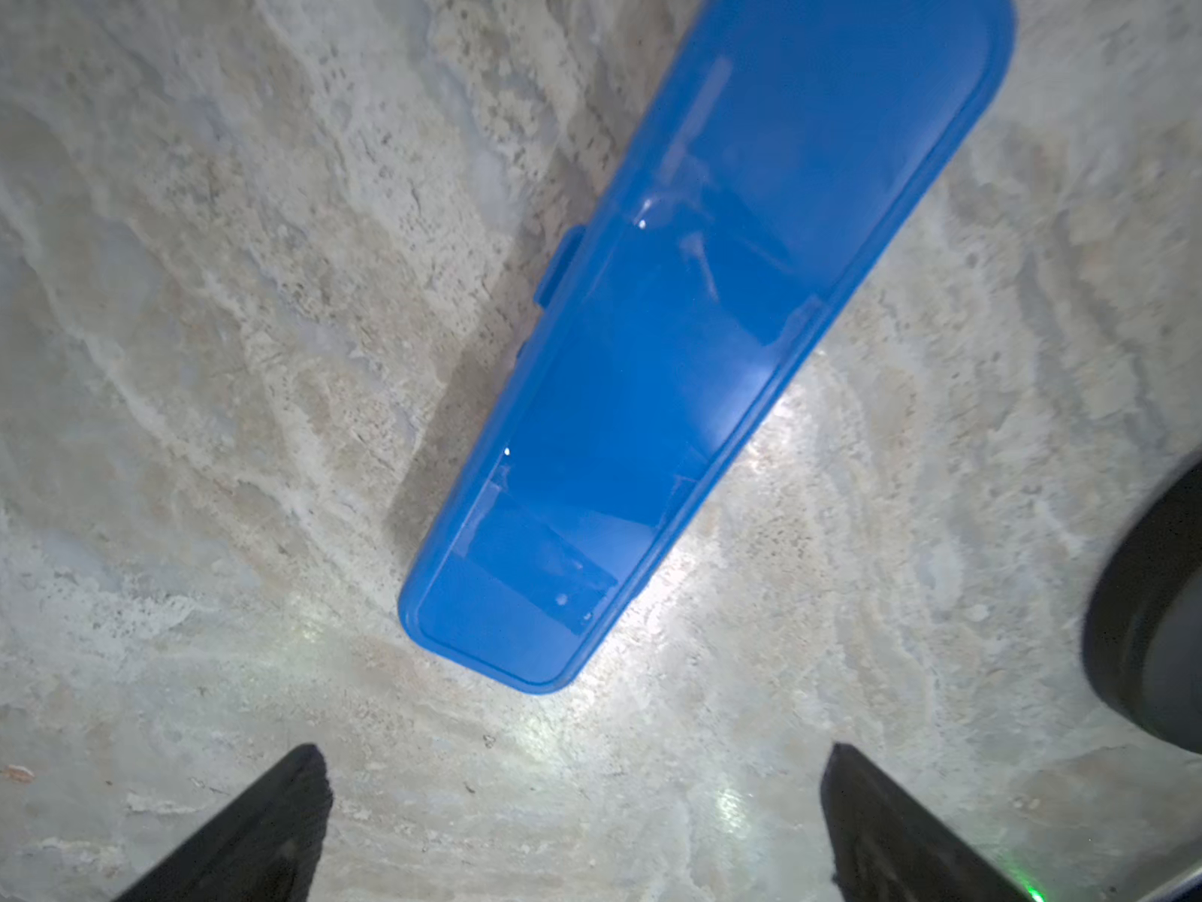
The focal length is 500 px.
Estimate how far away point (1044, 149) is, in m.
0.109
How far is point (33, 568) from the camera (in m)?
0.133
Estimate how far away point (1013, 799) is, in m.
0.192
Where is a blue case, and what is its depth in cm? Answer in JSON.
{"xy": [816, 107], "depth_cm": 9.2}
